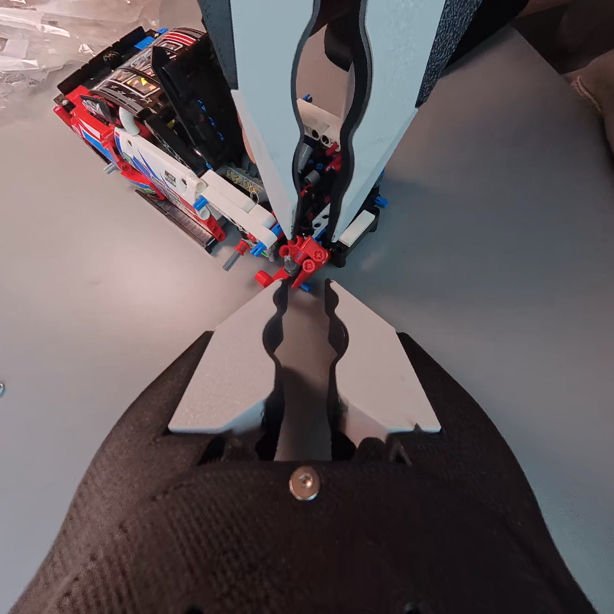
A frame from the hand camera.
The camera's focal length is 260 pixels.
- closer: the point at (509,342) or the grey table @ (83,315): The point at (509,342).
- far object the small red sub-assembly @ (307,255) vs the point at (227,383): The small red sub-assembly @ (307,255).
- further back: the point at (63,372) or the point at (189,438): The point at (63,372).
